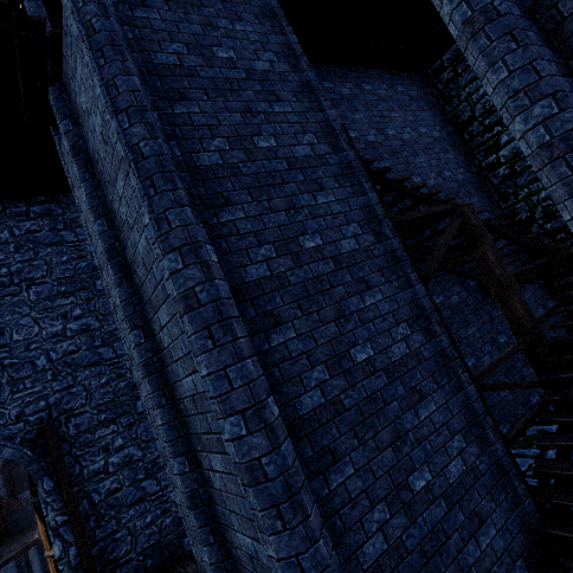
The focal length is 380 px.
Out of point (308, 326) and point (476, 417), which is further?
point (476, 417)

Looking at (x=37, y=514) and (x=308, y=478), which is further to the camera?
(x=37, y=514)

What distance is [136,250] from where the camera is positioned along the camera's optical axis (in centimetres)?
406

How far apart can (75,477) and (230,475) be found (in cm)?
728

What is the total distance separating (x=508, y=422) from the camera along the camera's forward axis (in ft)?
28.0

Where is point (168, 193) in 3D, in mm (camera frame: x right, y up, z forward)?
(-1089, 864, 3411)

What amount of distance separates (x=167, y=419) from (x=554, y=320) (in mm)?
11050

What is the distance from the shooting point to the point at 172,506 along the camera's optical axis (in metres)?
9.46

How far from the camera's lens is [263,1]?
238 inches

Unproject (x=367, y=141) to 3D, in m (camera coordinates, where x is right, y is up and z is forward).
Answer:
(2.05, 3.71, 9.55)

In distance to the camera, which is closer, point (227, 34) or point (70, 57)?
point (70, 57)

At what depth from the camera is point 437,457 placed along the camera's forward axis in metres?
4.65

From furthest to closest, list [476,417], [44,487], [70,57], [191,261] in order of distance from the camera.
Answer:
[44,487] > [476,417] > [70,57] > [191,261]

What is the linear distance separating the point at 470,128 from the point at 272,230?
33.3ft

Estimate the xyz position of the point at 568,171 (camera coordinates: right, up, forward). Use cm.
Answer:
(258, 107, 354)

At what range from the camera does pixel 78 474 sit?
8.71 metres

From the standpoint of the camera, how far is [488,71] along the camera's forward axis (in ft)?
12.5

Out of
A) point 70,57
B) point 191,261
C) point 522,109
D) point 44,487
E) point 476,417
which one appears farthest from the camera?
point 44,487

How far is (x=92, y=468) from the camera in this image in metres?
8.88

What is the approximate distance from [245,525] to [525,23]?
18.2 feet

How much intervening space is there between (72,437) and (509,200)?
44.0 ft

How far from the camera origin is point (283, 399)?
3.91 m

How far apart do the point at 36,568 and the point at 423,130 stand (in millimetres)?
37590
